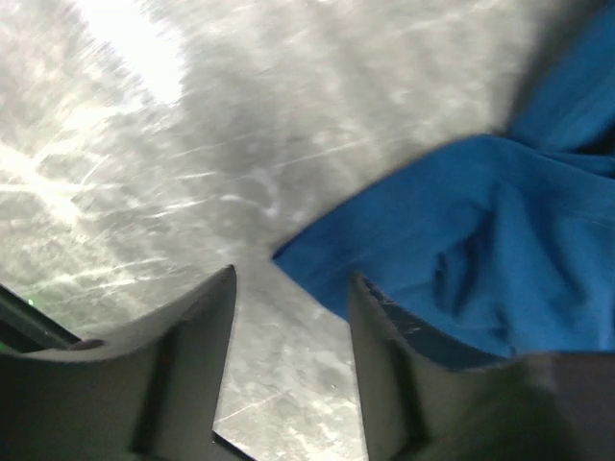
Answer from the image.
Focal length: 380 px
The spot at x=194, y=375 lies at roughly 9.4 cm from the camera.
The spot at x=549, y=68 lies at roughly 15.0 cm from the camera.
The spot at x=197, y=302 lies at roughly 10.6 cm from the camera.
